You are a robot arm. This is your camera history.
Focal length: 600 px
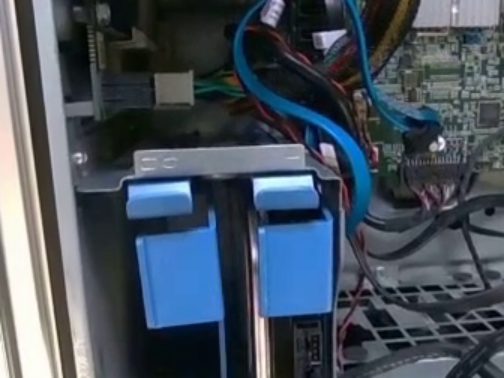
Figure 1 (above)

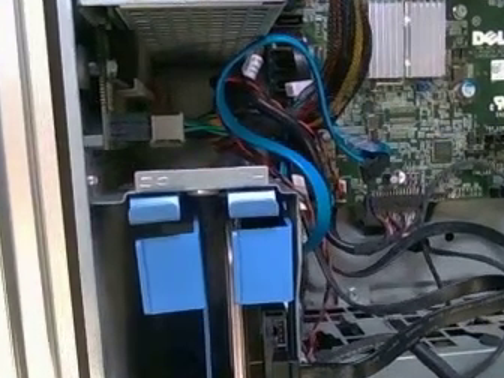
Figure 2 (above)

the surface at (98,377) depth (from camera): 190 mm
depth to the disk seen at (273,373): 205 mm
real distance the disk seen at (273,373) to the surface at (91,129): 105 mm
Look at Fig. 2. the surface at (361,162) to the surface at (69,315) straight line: 196 mm
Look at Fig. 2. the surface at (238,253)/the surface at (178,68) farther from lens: the surface at (178,68)
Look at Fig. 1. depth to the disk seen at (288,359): 170 mm
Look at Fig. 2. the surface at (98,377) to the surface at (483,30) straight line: 278 mm
